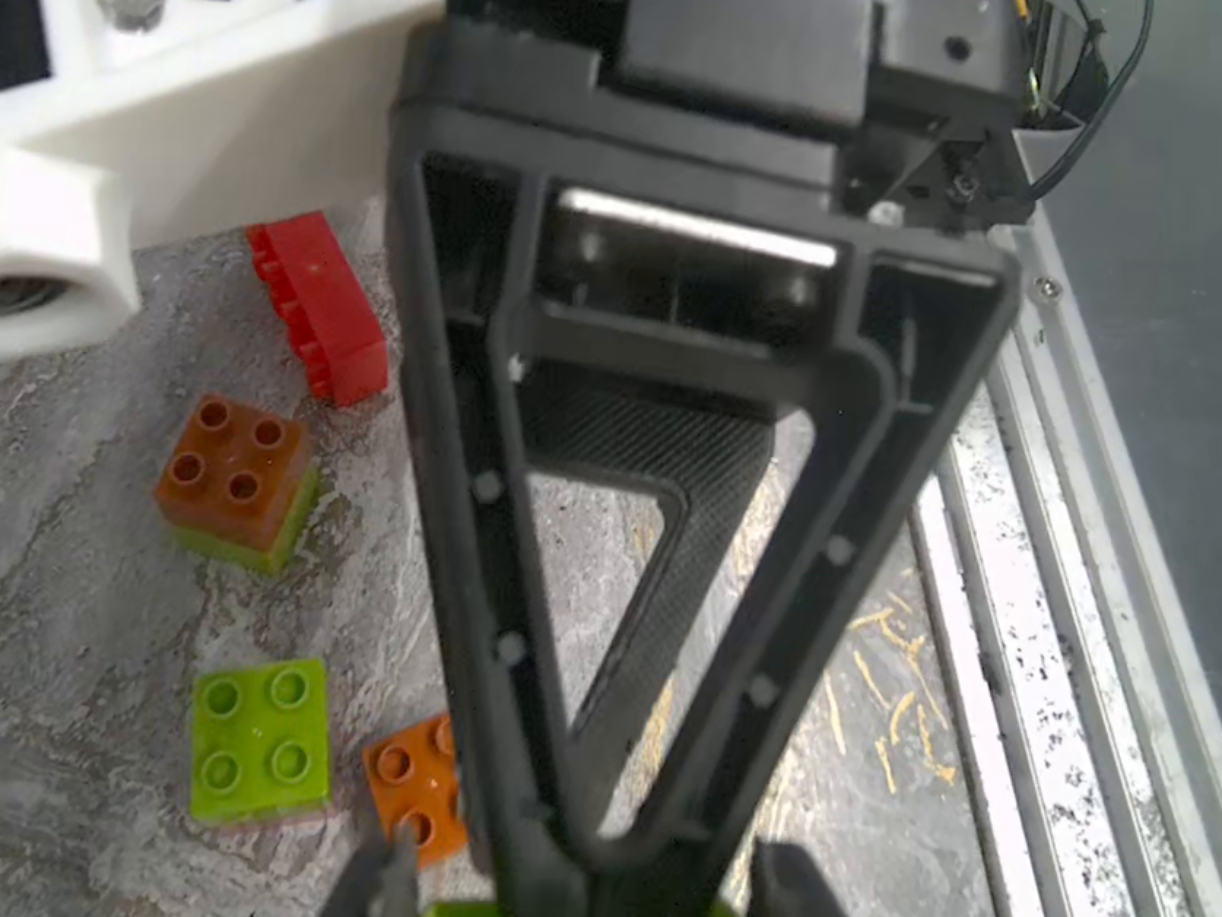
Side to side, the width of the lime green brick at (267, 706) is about 3.2 centimetres.
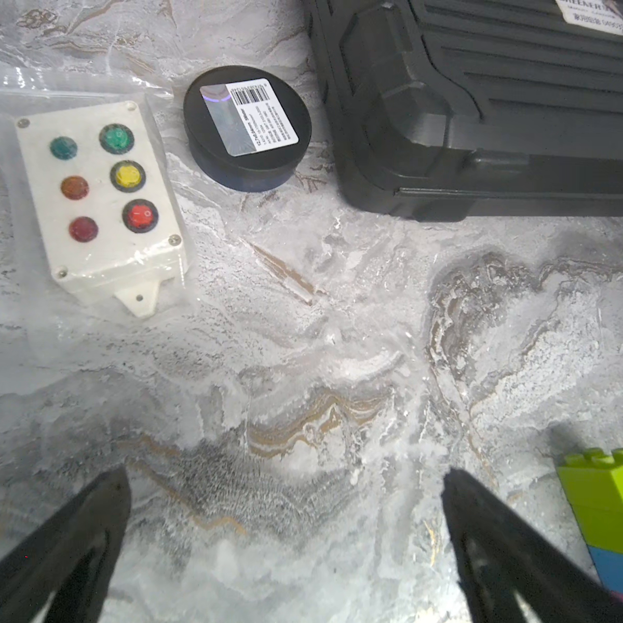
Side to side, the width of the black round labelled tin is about 8.0 centimetres.
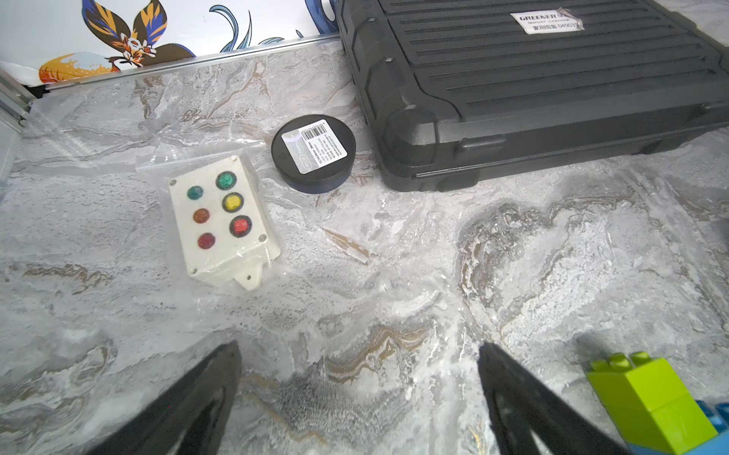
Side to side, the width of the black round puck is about 7.9 centimetres.
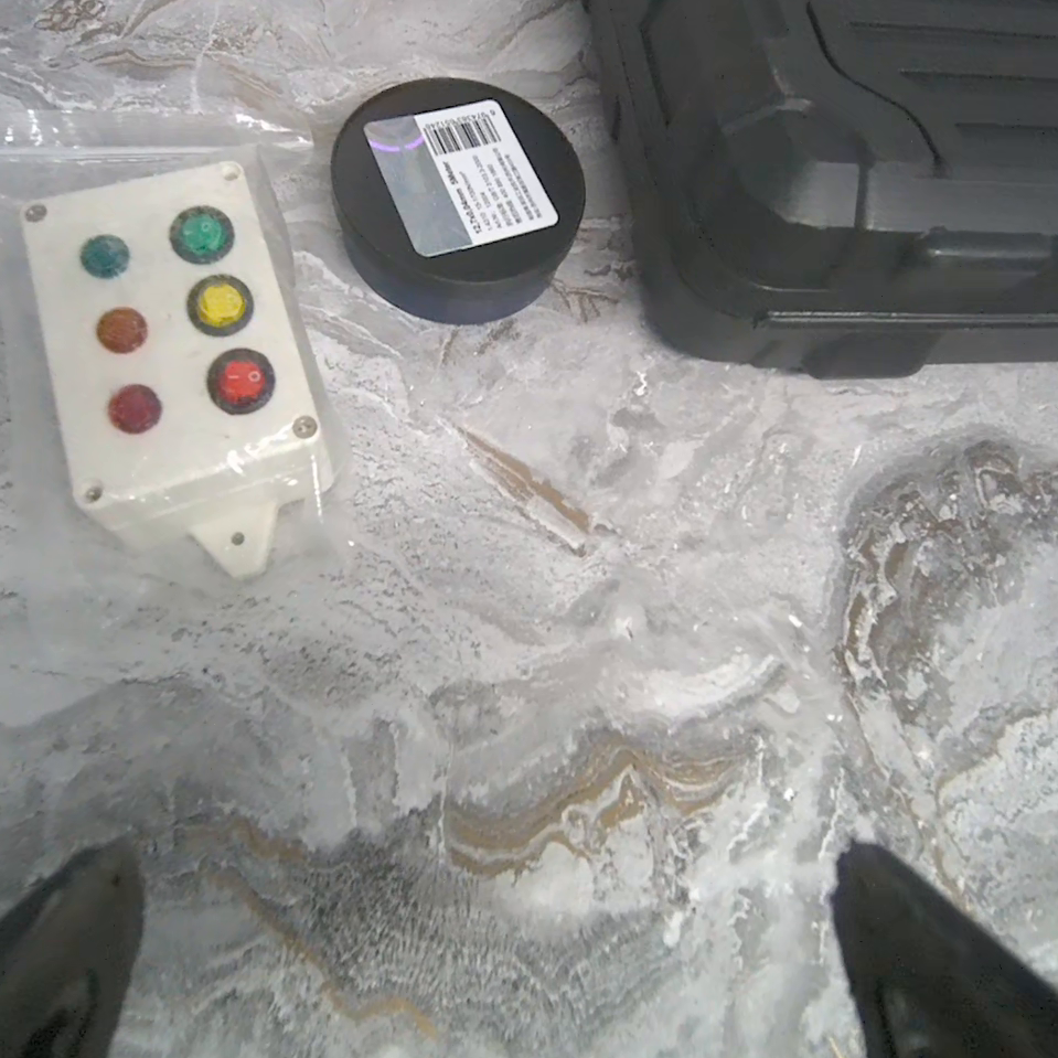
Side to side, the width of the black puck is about 7.9 centimetres.
